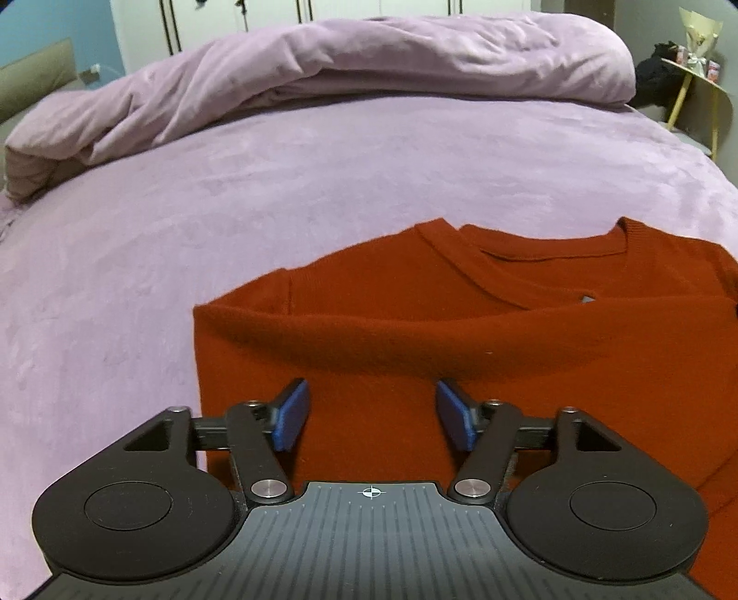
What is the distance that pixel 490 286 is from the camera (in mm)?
189

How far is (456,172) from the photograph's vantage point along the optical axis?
30.7 centimetres

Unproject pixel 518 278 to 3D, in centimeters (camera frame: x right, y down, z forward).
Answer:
(8.8, -1.6, 19.3)

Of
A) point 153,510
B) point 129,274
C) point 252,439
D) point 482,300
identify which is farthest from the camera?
point 129,274

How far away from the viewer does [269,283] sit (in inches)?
8.08

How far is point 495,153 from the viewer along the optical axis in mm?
337

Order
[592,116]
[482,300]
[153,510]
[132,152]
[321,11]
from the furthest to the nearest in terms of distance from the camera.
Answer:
[321,11] → [132,152] → [592,116] → [482,300] → [153,510]

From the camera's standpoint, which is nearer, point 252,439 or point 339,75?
point 252,439

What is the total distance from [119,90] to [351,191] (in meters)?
0.680

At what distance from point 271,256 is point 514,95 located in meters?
0.562

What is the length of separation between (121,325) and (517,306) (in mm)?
270

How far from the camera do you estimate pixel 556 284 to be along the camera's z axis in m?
0.191

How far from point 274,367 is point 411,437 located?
0.245 feet

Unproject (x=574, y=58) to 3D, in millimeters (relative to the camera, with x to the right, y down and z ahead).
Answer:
(403, -488, 460)

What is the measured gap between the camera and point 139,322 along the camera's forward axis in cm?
21.0

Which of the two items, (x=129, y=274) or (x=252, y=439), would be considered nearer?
(x=252, y=439)

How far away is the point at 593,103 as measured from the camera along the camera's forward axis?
52.2 centimetres

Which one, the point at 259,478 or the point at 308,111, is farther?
the point at 308,111

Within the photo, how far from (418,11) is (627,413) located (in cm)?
197.5

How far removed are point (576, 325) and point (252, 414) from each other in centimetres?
15.9

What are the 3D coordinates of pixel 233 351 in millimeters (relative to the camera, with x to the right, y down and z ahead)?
(-72, 24, 172)

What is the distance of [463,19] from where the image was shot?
519mm

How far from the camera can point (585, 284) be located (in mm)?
189
